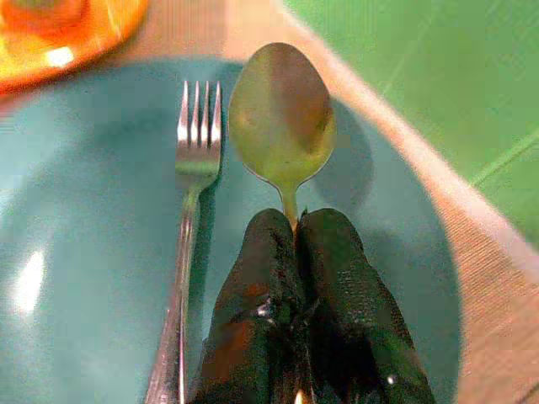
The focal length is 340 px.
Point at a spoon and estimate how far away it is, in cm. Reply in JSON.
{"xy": [283, 117], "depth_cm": 12.1}
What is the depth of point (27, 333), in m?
0.132
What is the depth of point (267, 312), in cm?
6.0
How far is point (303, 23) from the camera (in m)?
0.230
